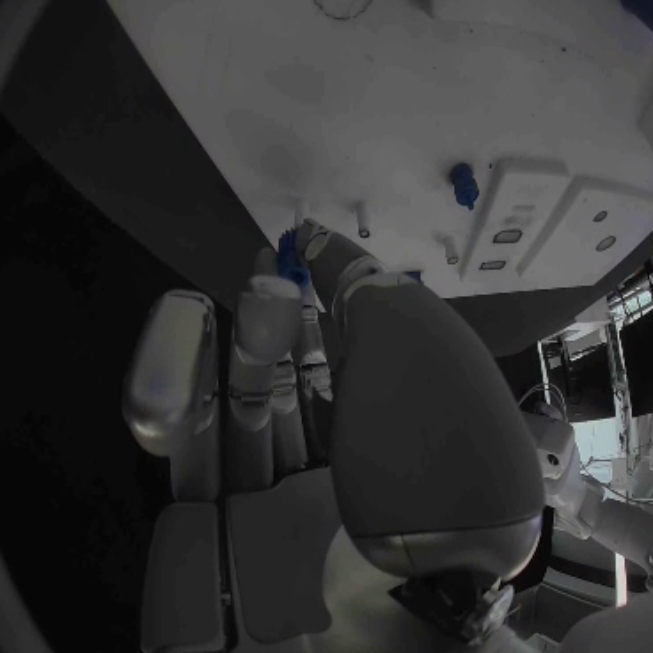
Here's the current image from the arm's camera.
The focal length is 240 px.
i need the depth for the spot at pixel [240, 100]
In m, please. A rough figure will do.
0.09 m
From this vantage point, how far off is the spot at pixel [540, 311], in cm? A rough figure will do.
29 cm
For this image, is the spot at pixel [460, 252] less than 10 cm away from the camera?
nope
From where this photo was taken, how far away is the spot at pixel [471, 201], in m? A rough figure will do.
0.11 m
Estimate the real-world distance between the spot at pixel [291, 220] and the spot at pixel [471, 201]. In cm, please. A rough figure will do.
11 cm
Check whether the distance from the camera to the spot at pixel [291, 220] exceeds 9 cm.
yep
